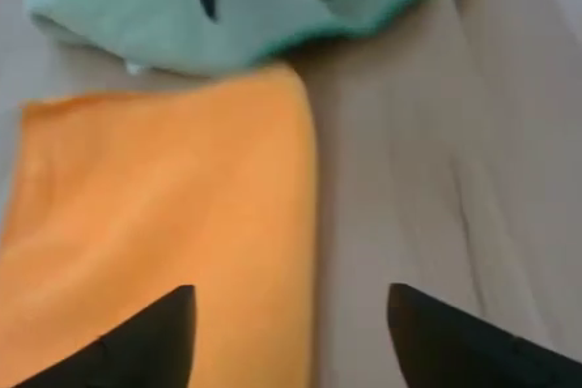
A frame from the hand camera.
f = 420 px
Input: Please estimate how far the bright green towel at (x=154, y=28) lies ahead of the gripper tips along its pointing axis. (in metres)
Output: About 0.223 m, forward only.
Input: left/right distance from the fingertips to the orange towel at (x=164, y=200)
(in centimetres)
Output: 5.4 cm to the left, approximately.
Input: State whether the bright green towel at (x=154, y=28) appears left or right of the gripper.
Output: I'm going with left.
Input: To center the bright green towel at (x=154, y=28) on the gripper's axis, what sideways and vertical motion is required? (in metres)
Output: It's 0.080 m to the left and 0.089 m up.
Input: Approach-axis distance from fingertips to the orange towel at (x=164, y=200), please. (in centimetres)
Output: Approx. 9.6 cm.
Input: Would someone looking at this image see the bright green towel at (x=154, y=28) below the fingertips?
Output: No.
